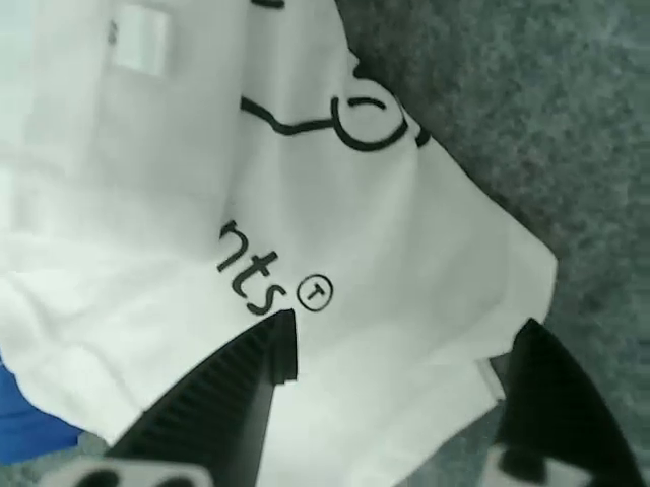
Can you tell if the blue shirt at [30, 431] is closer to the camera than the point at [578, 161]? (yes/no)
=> No
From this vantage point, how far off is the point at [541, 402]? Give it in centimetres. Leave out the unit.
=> 8.9
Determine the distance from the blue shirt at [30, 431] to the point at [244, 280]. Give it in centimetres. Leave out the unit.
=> 11.9
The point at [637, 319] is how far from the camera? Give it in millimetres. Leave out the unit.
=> 153
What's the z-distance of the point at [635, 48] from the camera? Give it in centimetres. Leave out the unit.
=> 13.3
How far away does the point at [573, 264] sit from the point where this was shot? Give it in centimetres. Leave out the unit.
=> 15.1
